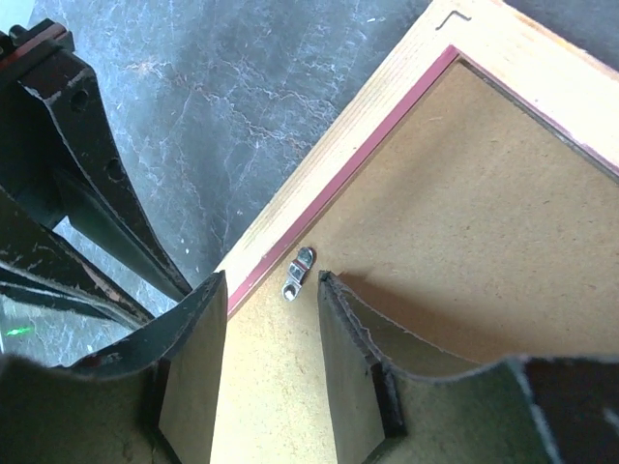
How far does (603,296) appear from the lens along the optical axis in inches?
4.38

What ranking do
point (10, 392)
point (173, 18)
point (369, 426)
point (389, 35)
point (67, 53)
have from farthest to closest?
1. point (173, 18)
2. point (389, 35)
3. point (67, 53)
4. point (369, 426)
5. point (10, 392)

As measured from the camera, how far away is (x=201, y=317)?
9.7cm

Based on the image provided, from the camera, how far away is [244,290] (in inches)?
7.09

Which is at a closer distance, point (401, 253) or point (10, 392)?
point (10, 392)

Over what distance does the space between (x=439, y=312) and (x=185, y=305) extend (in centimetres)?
7.8

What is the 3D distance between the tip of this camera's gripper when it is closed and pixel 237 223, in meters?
0.063

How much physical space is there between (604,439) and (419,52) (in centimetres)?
13.3

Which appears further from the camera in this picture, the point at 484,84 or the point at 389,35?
the point at 389,35

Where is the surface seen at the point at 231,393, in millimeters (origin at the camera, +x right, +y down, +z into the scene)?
(-35, 72, 183)

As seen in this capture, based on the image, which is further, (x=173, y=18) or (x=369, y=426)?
(x=173, y=18)

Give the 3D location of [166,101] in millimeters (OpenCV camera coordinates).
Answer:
(-88, -81, 251)

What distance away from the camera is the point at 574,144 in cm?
11.6

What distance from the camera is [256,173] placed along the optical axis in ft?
0.650

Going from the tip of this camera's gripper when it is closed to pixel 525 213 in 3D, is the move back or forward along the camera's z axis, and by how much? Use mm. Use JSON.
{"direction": "back", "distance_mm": 27}

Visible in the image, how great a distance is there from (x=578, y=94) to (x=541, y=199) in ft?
0.092

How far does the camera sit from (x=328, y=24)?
0.588ft

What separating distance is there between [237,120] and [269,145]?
0.028 meters

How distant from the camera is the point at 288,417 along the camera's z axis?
16.4 centimetres

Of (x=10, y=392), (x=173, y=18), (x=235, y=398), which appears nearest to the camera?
(x=10, y=392)

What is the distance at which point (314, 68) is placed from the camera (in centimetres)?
18.2

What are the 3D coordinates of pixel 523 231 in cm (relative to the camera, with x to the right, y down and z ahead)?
(6.0, 0.0, 12.1)

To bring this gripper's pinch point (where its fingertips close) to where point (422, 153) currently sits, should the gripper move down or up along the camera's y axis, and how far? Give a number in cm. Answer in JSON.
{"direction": "up", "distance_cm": 4.3}

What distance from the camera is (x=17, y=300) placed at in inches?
6.89

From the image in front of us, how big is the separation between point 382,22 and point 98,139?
0.380 feet

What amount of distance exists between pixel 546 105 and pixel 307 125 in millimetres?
92

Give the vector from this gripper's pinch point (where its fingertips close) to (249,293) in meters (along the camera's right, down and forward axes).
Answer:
(-0.013, 0.009, 0.031)
